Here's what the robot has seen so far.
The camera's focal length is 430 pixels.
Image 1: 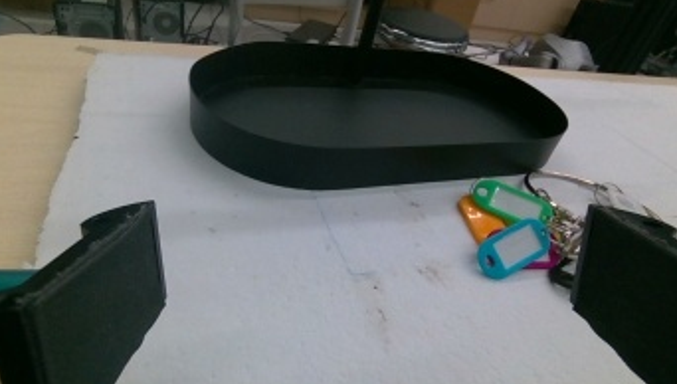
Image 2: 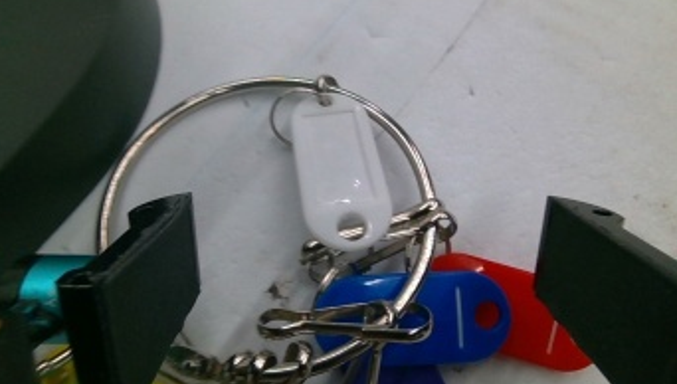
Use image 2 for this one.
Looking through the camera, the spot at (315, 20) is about 14.4 centimeters away.
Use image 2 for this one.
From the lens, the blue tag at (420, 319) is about 10.0 centimeters away.
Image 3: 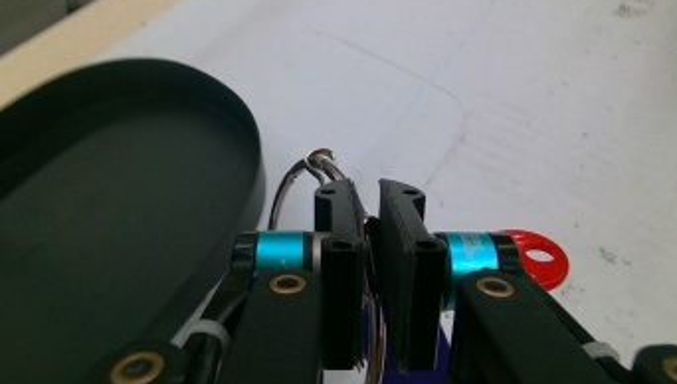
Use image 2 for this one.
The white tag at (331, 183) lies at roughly 10.8 centimeters from the camera.
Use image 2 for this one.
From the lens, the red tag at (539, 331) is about 10.7 centimeters away.
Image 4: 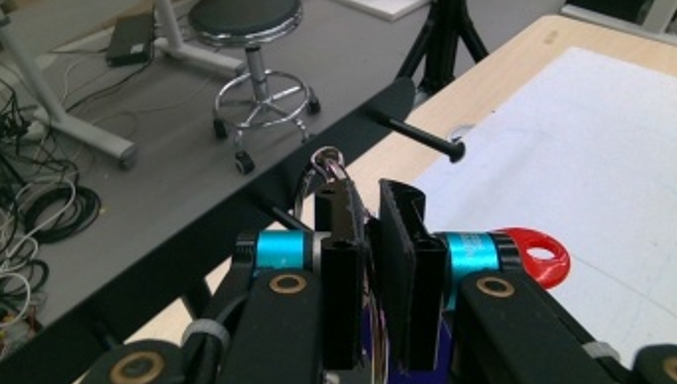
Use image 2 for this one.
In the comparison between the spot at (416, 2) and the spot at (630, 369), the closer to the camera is the spot at (630, 369).
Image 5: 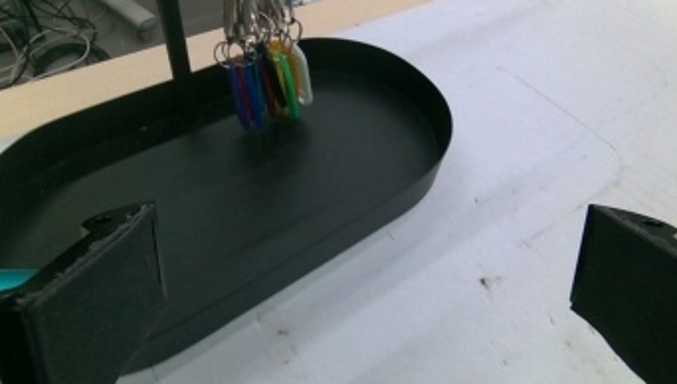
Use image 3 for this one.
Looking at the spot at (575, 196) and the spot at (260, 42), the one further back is the spot at (260, 42).
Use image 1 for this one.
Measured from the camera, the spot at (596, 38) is 232.8 centimeters away.
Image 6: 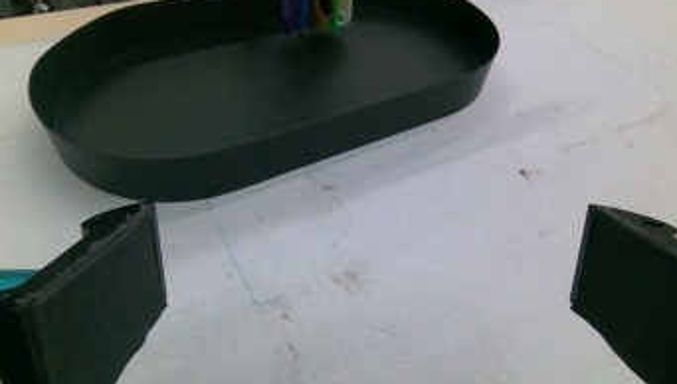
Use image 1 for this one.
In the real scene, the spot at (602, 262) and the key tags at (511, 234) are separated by 15.2 centimeters, point to point.
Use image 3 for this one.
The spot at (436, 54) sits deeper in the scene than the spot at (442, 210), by 7.0 centimeters.
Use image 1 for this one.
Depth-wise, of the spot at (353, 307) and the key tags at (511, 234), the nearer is the spot at (353, 307).
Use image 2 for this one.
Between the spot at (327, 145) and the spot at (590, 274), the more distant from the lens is the spot at (327, 145).
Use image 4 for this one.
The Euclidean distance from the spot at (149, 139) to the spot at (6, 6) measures 56.8 centimeters.
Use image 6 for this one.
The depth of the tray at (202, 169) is 20.3 centimeters.
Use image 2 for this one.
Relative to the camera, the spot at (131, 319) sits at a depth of 6.3 centimeters.
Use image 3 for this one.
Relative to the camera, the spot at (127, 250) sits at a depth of 22.0 centimeters.
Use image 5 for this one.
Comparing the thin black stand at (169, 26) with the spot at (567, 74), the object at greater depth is the spot at (567, 74).
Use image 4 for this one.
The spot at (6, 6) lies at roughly 129.1 centimeters from the camera.
